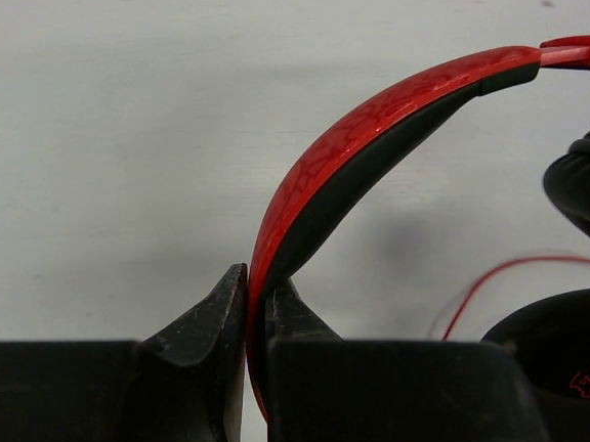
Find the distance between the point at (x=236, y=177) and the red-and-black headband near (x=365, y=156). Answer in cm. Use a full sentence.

The red-and-black headband near (x=365, y=156) lies at a distance from the point at (x=236, y=177) of about 21.1 centimetres.

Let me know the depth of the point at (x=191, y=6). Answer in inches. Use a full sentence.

The range from the camera to the point at (x=191, y=6) is 11.9 inches.

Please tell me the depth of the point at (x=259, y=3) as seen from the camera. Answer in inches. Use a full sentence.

The distance between the lens and the point at (x=259, y=3) is 12.1 inches.

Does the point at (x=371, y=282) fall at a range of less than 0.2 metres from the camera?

no

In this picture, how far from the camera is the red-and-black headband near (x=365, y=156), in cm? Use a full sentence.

The camera is separated from the red-and-black headband near (x=365, y=156) by 9.8 centimetres.

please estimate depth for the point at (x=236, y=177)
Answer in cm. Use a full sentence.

Along the camera's viewing axis, the point at (x=236, y=177) is 30.0 centimetres out.

